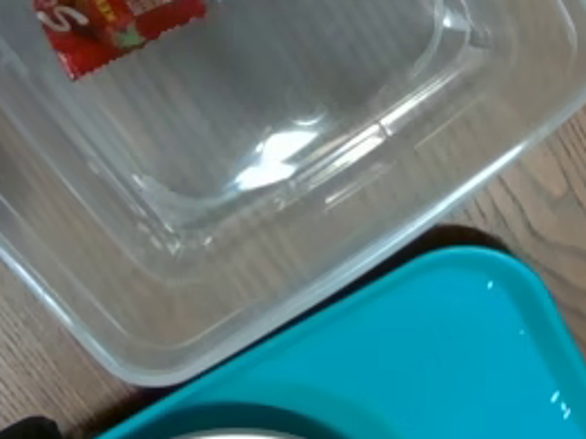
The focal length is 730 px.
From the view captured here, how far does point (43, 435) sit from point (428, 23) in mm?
252

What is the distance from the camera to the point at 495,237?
33.4 cm

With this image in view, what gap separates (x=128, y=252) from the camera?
32.8cm

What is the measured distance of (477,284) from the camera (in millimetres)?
338

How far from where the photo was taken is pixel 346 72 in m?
0.310

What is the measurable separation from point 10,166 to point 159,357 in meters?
0.125

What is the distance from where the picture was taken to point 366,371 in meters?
0.347

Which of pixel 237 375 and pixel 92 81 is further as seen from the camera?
pixel 237 375

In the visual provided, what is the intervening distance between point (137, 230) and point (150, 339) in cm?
5.0

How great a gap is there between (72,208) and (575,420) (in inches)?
10.41

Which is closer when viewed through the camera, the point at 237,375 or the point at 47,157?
the point at 47,157

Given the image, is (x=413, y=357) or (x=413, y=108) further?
(x=413, y=357)

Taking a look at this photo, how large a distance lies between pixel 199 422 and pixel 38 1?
0.194 meters

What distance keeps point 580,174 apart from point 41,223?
240mm

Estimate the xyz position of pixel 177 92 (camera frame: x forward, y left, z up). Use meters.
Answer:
(0.310, 0.046, 0.053)

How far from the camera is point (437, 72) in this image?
0.311 meters

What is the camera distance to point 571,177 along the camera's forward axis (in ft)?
1.073

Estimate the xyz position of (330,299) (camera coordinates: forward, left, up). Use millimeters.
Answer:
(334, -18, -37)

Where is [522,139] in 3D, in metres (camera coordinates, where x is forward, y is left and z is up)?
(0.215, -0.071, 0.025)

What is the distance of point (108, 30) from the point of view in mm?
280

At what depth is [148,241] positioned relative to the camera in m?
0.328
